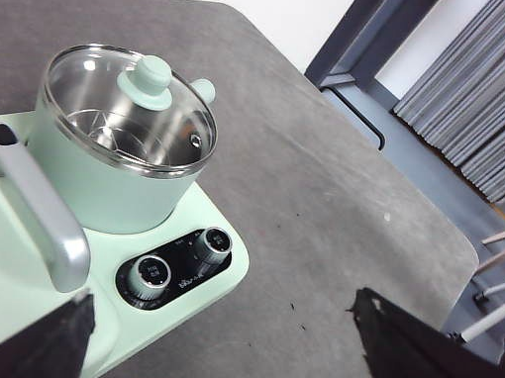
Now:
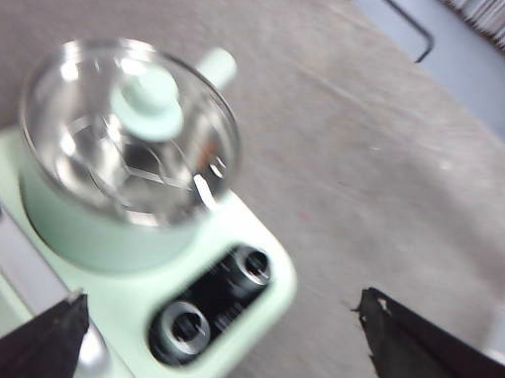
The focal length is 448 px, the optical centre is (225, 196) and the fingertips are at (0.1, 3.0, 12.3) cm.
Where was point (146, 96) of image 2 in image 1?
[147, 75]
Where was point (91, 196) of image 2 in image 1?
[93, 143]
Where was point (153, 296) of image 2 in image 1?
[127, 252]
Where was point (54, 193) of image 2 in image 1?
[64, 135]
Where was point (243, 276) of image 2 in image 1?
[206, 249]
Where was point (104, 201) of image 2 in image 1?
[102, 149]
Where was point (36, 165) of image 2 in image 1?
[52, 115]
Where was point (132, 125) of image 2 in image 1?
[132, 97]
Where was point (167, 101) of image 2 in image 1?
[163, 83]
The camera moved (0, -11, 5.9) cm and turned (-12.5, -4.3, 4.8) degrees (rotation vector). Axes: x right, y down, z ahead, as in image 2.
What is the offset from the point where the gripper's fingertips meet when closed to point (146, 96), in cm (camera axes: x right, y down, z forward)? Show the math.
Match in image 1: (147, 75)
Lens distortion: small
With the camera's turn undone = (147, 75) rotated by (12.5, 4.3, -4.8) degrees = (161, -30)
Disparity in y = -30 - 96 = -126 px
Pixels from centre = -30 - 196 = -226 px
Depth = (focal length * move down - pixels from centre * move ahead) / disparity = (448 * (-11) - (-226) * 5.9) / (-126) = (-4928 - (-1333.4)) / (-126) = -3594.6 / (-126) = 28.5 cm
Right of the camera = (x - centre x) * depth / focal length = (146 - 225) * 28.5 / 448 = -5.0 cm
Down from the camera = (y - centre y) * depth / focal length = (96 - 196) * 28.5 / 448 = -6.4 cm
From the fingertips = (right, down, depth) - fingertips = (-5.0, -6.4, 28.5) - (0.1, 3.0, 12.3) = (-5.1, -9.4, 16.2) cm
Between the fingers? no
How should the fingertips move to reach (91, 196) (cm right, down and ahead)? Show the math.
Match in image 1: (93, 143)
Lens distortion: small
With the camera's turn undone = (93, 143) rotated by (12.5, 4.3, -4.8) degrees = (115, 52)
Disparity in y = 52 - 196 = -144 px
Pixels from centre = 52 - 196 = -144 px
Depth = (focal length * move down - pixels from centre * move ahead) / disparity = (448 * (-11) - (-144) * 5.9) / (-144) = (-4928 - (-849.6)) / (-144) = -4078.4 / (-144) = 28.3 cm
Right of the camera = (x - centre x) * depth / focal length = (91 - 225) * 28.3 / 448 = -8.5 cm
Down from the camera = (y - centre y) * depth / focal length = (196 - 196) * 28.3 / 448 = 0.0 cm
From the fingertips = (right, down, depth) - fingertips = (-8.5, 0.0, 28.3) - (0.1, 3.0, 12.3) = (-8.6, -3.0, 16.0) cm
Between the fingers? no
